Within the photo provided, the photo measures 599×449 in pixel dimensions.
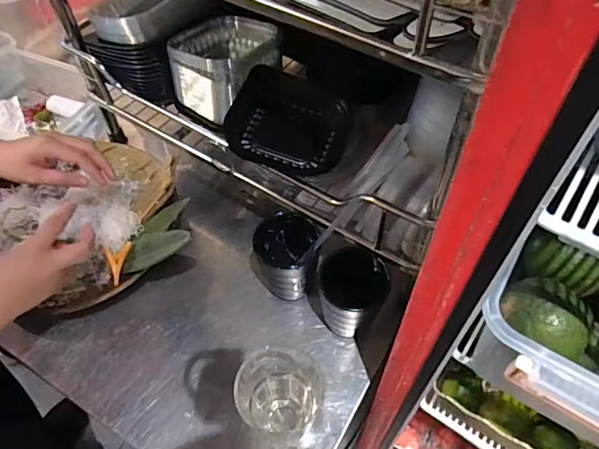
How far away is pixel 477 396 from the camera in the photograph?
0.620 metres

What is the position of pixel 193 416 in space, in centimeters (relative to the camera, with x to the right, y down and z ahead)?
(-12.4, 22.4, 54.6)

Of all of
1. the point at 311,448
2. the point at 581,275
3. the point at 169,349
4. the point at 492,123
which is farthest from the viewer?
the point at 169,349

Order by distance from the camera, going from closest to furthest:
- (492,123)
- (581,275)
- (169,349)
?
1. (492,123)
2. (581,275)
3. (169,349)

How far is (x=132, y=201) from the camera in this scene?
66.0 centimetres

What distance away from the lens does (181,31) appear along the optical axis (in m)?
0.626

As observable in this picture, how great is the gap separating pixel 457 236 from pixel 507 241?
2.7cm

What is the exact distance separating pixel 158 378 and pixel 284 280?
0.195 m

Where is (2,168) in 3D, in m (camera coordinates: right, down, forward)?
(-0.342, -0.064, 0.539)

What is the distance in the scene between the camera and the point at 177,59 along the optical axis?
0.592m

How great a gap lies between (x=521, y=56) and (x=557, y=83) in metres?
0.017

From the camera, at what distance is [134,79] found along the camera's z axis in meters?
0.652

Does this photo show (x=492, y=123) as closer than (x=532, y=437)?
Yes

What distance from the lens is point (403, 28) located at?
0.359m

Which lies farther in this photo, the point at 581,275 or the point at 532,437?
the point at 532,437

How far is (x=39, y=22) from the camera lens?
864mm

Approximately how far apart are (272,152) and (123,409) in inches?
13.82

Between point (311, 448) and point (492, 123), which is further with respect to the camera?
point (311, 448)

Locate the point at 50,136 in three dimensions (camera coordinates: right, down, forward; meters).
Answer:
(-0.286, -0.101, 0.537)

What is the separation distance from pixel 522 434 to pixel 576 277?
0.268m

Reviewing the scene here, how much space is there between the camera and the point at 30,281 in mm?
462

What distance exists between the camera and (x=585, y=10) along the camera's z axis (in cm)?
15.6

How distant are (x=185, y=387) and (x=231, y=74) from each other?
384mm
